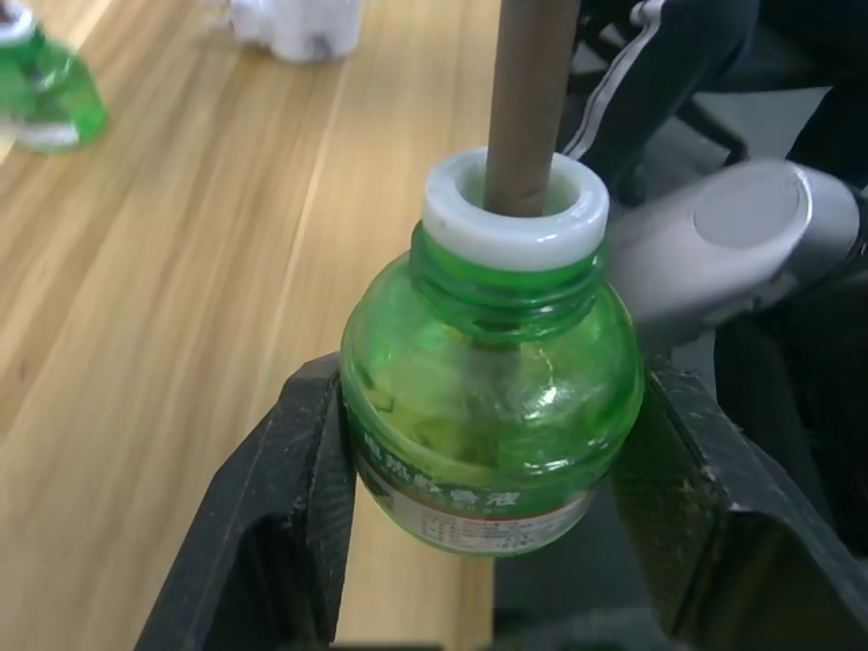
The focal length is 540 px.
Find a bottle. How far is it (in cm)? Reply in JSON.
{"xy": [492, 373], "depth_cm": 6.4}
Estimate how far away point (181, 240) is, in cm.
24.2
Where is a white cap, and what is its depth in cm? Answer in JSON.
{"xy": [562, 238], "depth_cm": 5.5}
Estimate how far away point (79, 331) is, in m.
0.214
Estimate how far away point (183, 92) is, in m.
0.286
